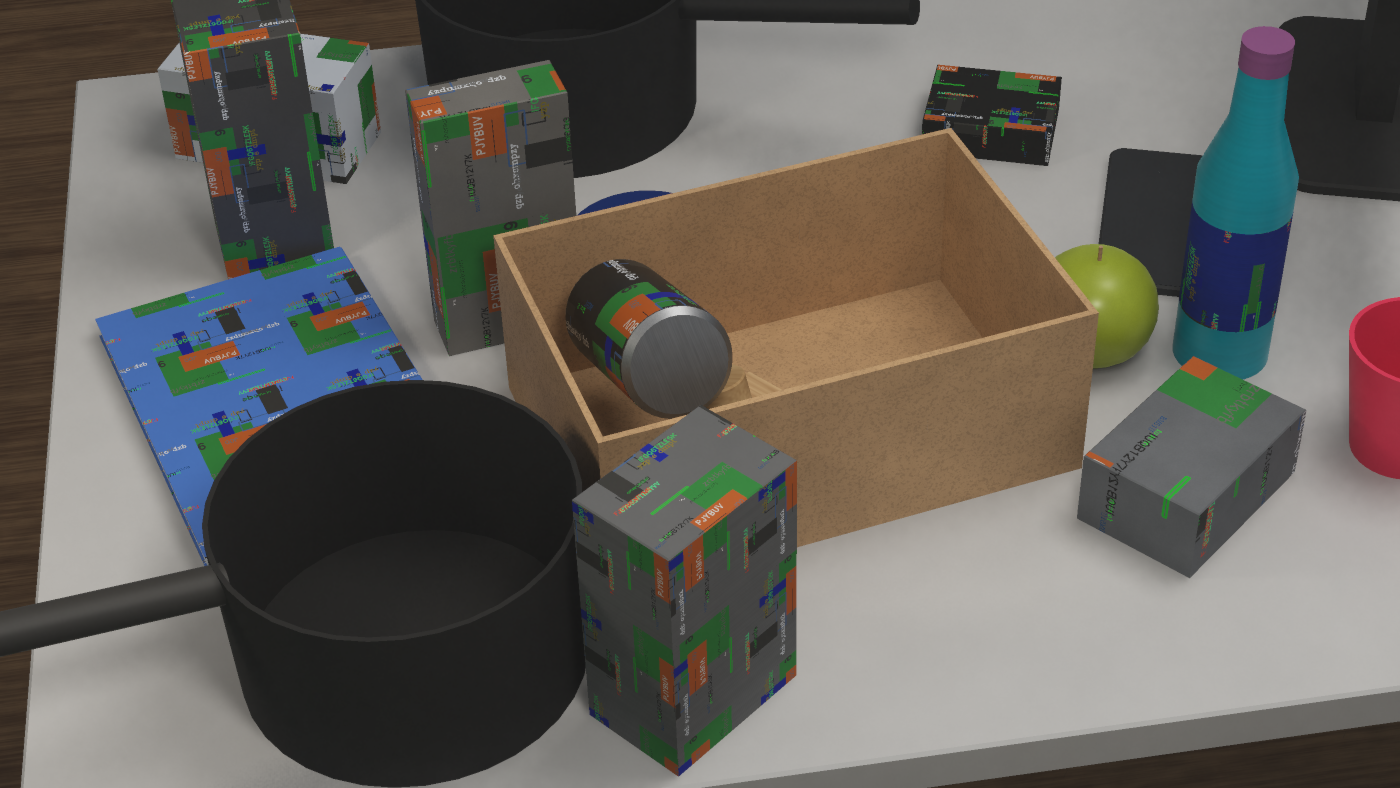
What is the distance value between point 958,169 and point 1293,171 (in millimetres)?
207

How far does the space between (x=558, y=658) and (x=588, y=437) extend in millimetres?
123

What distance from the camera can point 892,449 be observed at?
1350mm

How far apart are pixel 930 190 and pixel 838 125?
0.692ft

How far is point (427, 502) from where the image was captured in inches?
54.02

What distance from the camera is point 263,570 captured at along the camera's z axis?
132.9 cm

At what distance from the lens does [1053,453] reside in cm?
140.1

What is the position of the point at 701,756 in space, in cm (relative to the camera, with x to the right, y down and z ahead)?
(0.1, 19.3, 125.3)

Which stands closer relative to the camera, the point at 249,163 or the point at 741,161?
the point at 249,163

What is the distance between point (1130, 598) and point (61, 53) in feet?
7.720

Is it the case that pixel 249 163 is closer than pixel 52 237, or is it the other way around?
pixel 249 163

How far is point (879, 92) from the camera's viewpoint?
5.678 feet

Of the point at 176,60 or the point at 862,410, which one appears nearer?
the point at 862,410

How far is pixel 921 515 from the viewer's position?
1391mm

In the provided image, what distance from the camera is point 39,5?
11.174 feet

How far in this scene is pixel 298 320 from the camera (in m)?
1.521

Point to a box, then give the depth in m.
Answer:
(486,185), 1.439 m

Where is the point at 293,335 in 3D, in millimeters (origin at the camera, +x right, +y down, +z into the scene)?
(-260, -37, 1509)
